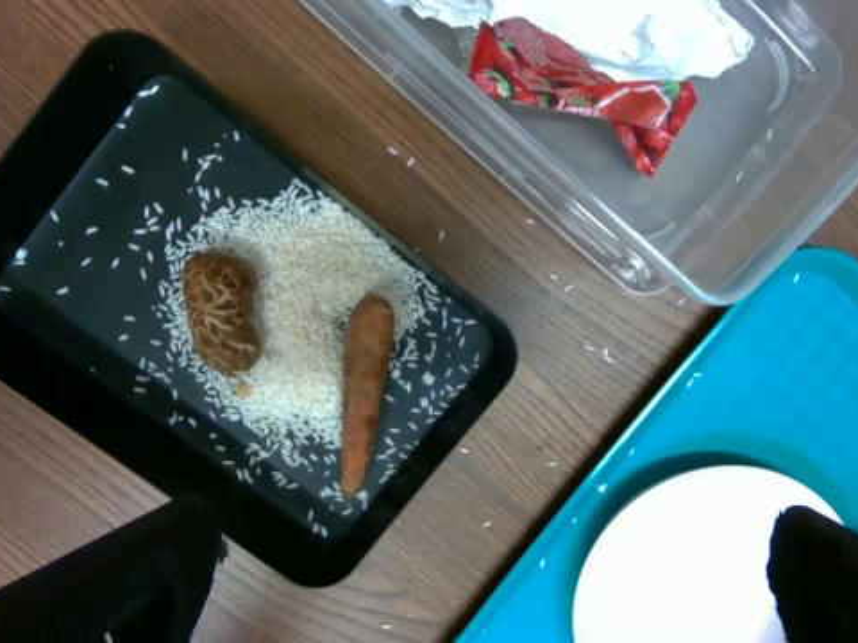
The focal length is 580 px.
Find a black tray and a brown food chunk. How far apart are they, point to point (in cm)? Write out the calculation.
Black tray: pixel (38, 340), depth: about 32.8 cm
Brown food chunk: pixel (220, 279), depth: about 30.9 cm
Gap across the image: about 11.9 cm
Depth gap = 32.8 - 30.9 = 1.9 cm
Distance = sqrt(gap across the image^2 + depth gap^2) = sqrt(11.9^2 + 1.9^2) = 12.1 cm
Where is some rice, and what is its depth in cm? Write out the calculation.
Location: (324, 261)
Edge pixels: (213, 403), (342, 210)
Apparent size = sqrt((342 - 213)^2 + (403 - 210)^2) = 232 px
Physical size: about 13.7 cm
Distance = focal length * physical size / apparent size = 580 * 13.7 / 232 = 34.2 cm
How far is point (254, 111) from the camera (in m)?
0.325
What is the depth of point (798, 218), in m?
0.257
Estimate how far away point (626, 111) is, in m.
0.297
